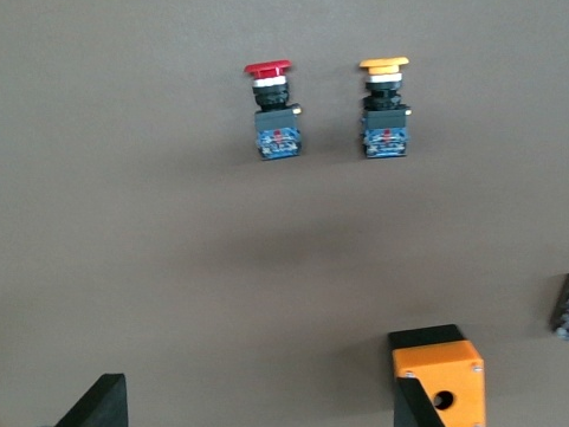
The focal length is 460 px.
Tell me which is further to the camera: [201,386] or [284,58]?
[201,386]

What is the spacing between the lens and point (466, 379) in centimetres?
39.9

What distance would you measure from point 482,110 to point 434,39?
74 millimetres

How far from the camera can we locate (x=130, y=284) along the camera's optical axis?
446 millimetres

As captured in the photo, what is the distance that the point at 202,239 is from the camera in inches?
17.04

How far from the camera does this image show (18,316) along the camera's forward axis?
0.458 meters

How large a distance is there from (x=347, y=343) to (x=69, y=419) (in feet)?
1.217

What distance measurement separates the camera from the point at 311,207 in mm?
423

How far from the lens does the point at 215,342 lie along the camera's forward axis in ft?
1.517

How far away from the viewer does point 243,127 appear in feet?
1.325

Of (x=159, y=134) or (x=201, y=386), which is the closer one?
(x=159, y=134)

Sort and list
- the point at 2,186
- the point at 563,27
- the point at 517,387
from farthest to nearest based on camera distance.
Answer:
the point at 517,387, the point at 2,186, the point at 563,27

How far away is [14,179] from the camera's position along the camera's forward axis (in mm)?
420

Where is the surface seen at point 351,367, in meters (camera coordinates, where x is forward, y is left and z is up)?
(0.468, -0.070, -0.159)

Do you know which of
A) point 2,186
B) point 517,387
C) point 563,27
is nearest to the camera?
point 563,27

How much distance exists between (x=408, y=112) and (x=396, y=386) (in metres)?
0.279

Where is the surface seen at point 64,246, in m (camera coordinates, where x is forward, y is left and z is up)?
(0.437, 0.209, -0.032)

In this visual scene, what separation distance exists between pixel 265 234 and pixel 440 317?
0.638ft

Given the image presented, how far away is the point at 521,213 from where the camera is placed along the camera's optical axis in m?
0.421

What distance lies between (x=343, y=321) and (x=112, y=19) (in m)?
0.342

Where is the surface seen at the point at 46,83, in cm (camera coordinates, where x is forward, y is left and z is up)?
(39.6, 20.3, 11.1)

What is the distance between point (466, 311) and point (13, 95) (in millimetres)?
464
